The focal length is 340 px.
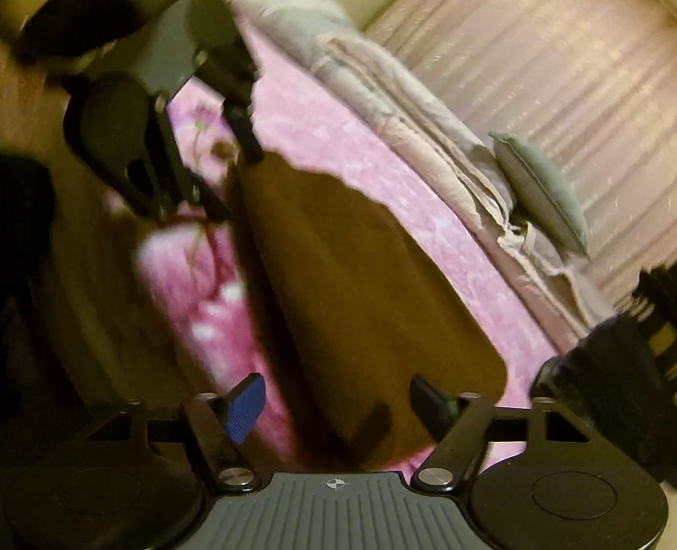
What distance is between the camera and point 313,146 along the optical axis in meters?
0.477

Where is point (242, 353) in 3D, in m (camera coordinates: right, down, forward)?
(-0.058, 0.047, 0.194)

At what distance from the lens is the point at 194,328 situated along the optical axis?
0.607ft

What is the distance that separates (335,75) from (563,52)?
5.304ft

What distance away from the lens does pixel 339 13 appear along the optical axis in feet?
3.100

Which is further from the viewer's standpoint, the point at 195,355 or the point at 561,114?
the point at 561,114

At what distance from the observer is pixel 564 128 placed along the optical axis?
152.0cm

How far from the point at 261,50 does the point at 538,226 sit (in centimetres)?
89.1

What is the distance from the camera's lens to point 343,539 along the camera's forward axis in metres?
0.039

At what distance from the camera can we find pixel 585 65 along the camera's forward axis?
1.292 meters

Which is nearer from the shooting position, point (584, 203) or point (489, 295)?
point (489, 295)

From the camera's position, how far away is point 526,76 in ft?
4.990

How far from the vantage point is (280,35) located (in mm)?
853

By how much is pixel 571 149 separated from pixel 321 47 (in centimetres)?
158.6

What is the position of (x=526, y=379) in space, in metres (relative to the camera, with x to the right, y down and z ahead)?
(0.327, 0.177, 0.502)

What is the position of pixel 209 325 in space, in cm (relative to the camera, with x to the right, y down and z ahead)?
(-7.8, 3.0, 19.2)

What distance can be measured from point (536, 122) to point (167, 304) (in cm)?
211.0

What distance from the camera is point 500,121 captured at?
1699mm

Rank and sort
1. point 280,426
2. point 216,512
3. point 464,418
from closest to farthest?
point 216,512
point 464,418
point 280,426

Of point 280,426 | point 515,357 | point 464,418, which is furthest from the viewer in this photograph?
point 515,357

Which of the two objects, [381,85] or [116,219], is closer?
[116,219]

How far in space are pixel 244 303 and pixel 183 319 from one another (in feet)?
0.147

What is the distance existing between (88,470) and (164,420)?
2.8 cm
